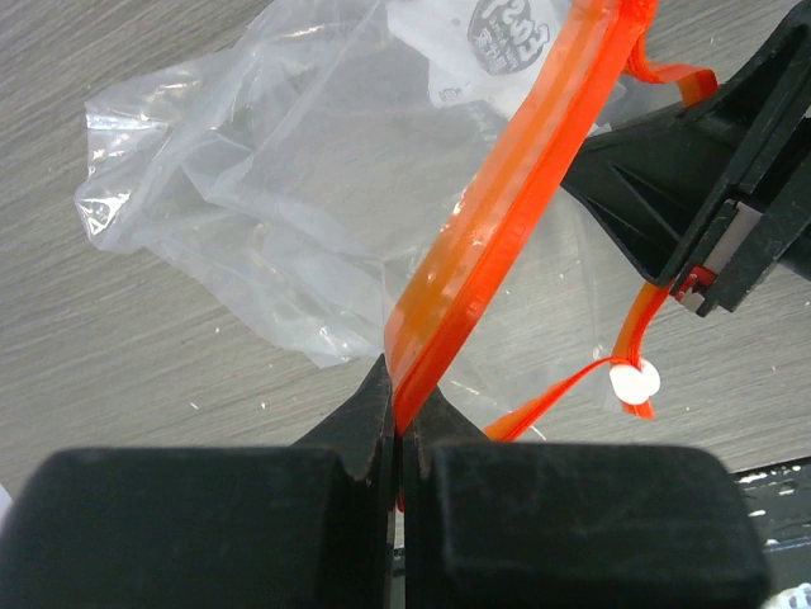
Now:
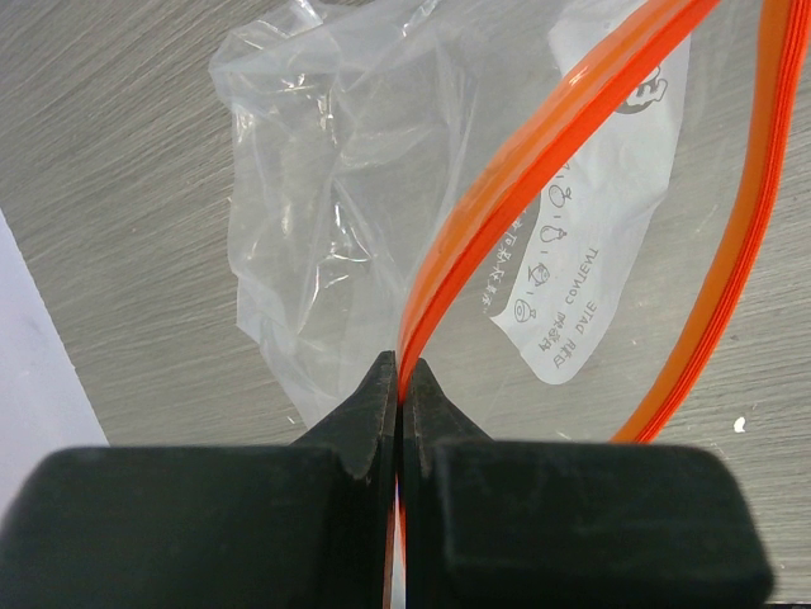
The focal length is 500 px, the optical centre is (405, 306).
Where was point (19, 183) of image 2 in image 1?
out of view
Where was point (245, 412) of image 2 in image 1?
[143, 405]
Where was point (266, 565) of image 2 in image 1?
on the gripper
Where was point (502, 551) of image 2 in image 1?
on the gripper
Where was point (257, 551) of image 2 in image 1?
on the gripper
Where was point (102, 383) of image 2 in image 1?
out of view
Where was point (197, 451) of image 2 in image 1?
on the gripper
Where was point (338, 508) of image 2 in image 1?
on the gripper
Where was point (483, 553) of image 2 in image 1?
on the gripper
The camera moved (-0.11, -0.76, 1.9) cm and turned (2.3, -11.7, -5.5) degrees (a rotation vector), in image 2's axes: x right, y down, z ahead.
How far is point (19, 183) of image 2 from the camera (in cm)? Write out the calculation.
Match in image 1: out of view, so can't triangulate
Depth ≈ 42.1 cm
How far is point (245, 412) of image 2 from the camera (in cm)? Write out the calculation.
Match in image 1: (143, 405)
Lens distortion: small
Corrected for the turn = (143, 405) rotated by (-2.3, 11.7, 5.5) degrees = (252, 398)
Shift in y = 398 - 412 = -14 px
Pixels from centre = 398 - 306 = 92 px
Depth = (focal length * move down - pixels from centre * move ahead) / shift = (500 * (-0.76) - 92 * 1.9) / (-14) = (-380 - 174.8) / (-14) = -554.8 / (-14) = 39.6 cm
